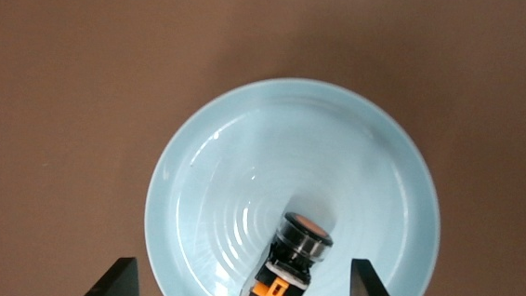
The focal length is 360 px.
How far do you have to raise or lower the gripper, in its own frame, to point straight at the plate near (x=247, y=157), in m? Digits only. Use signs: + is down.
-0.045
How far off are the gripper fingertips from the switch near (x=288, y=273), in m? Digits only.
0.055
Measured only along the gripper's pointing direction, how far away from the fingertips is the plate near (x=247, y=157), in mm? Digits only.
79
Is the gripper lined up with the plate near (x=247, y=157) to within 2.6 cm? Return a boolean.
False
